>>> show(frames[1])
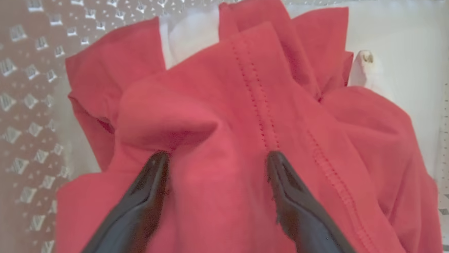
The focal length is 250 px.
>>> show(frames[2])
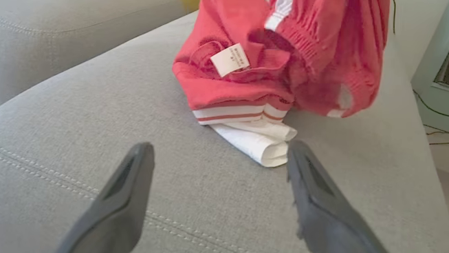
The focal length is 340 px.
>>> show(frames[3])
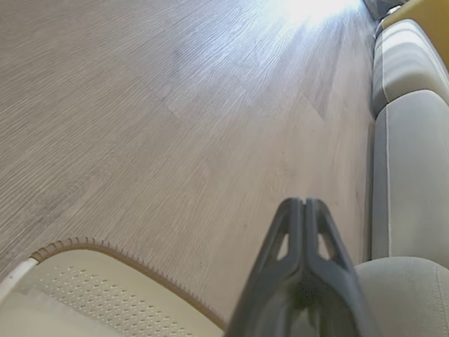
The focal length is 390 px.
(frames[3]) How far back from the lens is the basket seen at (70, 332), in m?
roughly 0.460m
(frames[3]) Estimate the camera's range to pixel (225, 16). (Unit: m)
roughly 1.167m
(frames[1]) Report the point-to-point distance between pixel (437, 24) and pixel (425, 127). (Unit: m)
roughly 0.109m
